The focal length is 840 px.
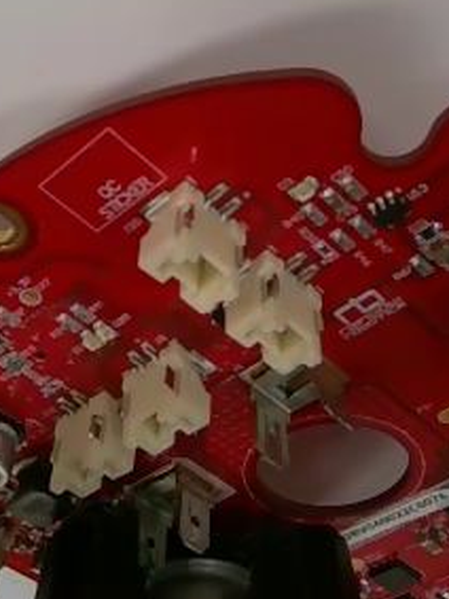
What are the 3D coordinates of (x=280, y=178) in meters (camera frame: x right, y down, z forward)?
(0.005, -0.012, 0.079)

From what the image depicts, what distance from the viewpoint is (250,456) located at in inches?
4.04

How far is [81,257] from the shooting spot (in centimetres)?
8.4

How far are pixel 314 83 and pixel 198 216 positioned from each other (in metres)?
0.016

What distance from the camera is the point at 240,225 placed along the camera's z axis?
0.081 metres

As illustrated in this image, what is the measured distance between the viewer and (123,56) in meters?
0.083

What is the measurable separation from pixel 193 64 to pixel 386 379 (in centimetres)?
4.1

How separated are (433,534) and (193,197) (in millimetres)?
60

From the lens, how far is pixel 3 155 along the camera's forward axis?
0.289 feet

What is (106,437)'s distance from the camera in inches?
3.69

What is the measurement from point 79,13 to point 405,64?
0.116 ft

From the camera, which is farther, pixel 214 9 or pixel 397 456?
pixel 397 456

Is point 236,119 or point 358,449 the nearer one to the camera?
point 236,119

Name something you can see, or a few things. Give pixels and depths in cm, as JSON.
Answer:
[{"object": "circuit board", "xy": [244, 305], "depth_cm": 8.1}]

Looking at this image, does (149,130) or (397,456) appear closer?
(149,130)

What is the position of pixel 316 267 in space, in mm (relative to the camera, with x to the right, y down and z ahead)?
(9, -3, 85)

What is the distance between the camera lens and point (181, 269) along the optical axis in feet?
0.255

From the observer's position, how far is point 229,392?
0.096 metres
